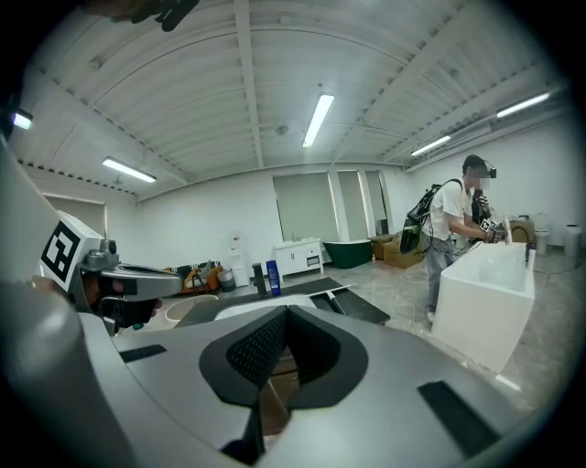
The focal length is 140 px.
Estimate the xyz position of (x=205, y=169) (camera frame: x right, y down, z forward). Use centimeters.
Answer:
(-195.3, -157.1, 270.7)

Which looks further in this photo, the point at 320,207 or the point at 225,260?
the point at 320,207

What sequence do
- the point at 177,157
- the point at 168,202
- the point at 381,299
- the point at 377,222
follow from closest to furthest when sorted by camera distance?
the point at 381,299 → the point at 177,157 → the point at 168,202 → the point at 377,222

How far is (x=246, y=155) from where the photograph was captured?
262.5 cm

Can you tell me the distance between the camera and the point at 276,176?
3.293 metres

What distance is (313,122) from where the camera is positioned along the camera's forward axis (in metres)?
1.577

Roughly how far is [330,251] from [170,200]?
163.63 inches

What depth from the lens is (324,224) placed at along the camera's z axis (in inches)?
138.36

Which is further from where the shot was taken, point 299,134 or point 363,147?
point 363,147

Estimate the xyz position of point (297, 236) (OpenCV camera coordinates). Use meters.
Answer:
(0.166, -0.029, 3.400)

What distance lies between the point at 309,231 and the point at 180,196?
3.394 metres

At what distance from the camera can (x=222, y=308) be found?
60.2 cm

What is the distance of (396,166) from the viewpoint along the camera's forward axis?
3678 millimetres

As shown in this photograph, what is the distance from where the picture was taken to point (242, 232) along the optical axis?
3.133 metres

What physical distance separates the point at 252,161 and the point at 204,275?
260.9cm

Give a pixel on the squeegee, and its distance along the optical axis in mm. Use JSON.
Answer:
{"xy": [331, 297], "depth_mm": 515}

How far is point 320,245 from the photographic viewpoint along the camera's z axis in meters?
3.425

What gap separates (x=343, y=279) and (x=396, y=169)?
4197mm
